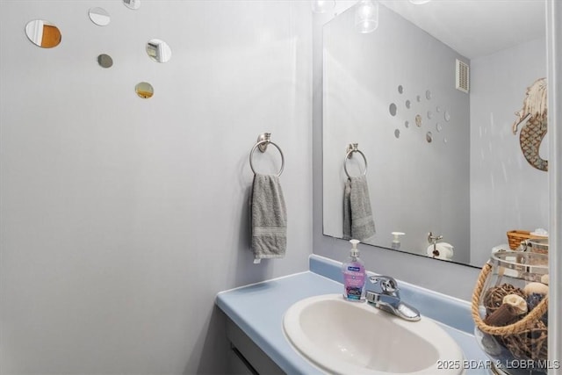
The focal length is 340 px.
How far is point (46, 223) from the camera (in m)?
0.915
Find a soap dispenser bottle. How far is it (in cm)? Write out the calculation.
Location: (354, 276)
Edges: (353, 240), (355, 301)
Size in pixels = √((355 - 353)² + (301 - 240)²) = 61 px
Physical size ≈ 19.3 cm
Depth = focal length × physical size / size in pixels = 340 × 19.3 / 61 = 107.6 cm
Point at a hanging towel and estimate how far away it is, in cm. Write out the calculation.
Location: (268, 218)
Edges: (266, 175), (270, 257)
Size in pixels = √((270 - 266)² + (257 - 175)²) = 82 px
Physical size ≈ 29.6 cm
Depth = focal length × physical size / size in pixels = 340 × 29.6 / 82 = 122.7 cm
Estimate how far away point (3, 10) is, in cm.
85.9
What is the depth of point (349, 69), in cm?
126.7
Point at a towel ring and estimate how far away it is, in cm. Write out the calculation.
Location: (263, 147)
Edges: (257, 137), (280, 175)
Size in pixels = √((280 - 257)² + (175 - 137)²) = 44 px
Physical size ≈ 16.4 cm
Depth = focal length × physical size / size in pixels = 340 × 16.4 / 44 = 126.7 cm
